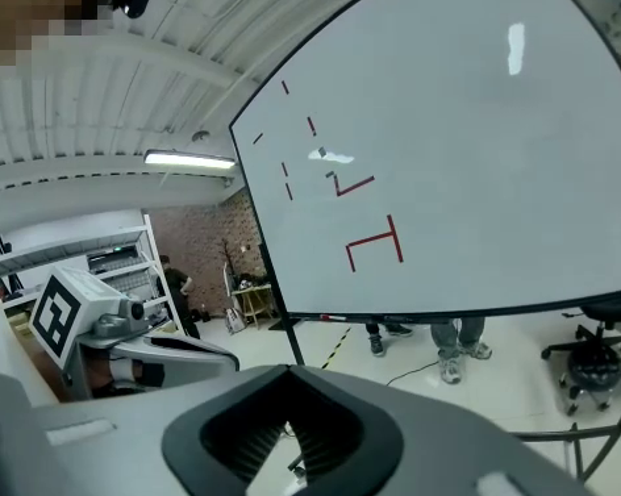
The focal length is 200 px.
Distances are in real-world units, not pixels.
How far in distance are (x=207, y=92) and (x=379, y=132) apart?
7.274 feet

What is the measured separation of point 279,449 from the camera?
0.749m

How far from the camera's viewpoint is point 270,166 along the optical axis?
2.321 feet

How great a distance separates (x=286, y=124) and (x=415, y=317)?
2.329 ft

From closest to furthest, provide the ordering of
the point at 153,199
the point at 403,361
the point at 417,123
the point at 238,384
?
the point at 238,384
the point at 417,123
the point at 403,361
the point at 153,199

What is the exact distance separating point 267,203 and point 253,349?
2.387 metres

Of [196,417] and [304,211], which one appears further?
[304,211]

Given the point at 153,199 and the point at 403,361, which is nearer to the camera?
the point at 403,361

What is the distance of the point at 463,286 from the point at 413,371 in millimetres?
1380

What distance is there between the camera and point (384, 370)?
58.57 inches

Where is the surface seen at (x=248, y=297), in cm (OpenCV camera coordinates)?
(-111.9, 89.6, 337.0)

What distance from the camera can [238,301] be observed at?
11.417 feet

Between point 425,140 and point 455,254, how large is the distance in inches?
10.32

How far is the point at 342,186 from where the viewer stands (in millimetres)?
550

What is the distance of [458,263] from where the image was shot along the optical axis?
40.1 centimetres

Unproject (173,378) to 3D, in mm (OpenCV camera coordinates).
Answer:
(-108, 103, 116)

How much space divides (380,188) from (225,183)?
4.011 metres

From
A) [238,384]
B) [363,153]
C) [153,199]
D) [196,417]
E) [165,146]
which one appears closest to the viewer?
[196,417]

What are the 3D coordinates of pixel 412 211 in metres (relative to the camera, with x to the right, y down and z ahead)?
(0.241, -0.089, 0.449)

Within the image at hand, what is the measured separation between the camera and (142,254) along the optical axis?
6.843 feet

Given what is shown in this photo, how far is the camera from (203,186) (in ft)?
11.193

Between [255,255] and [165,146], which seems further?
[255,255]

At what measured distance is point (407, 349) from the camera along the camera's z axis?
166.1 centimetres
